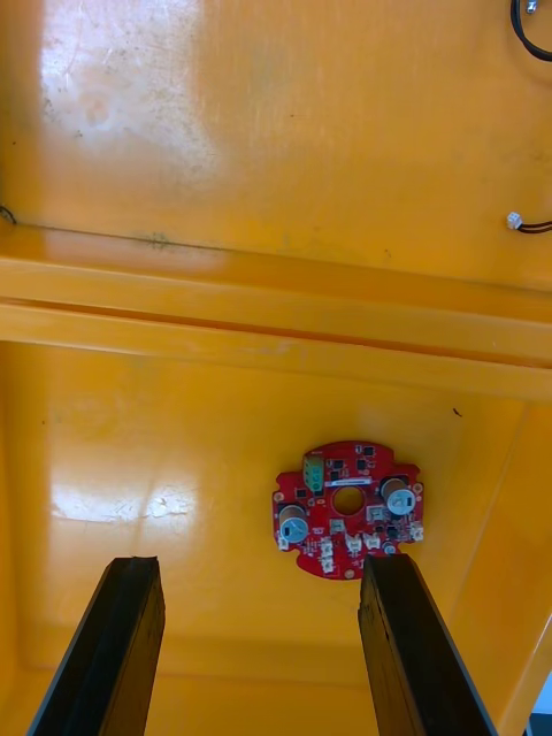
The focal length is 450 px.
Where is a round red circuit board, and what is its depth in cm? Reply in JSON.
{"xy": [338, 507], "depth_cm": 27.6}
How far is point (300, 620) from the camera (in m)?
0.32
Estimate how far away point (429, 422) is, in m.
0.27
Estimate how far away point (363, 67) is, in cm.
20.1
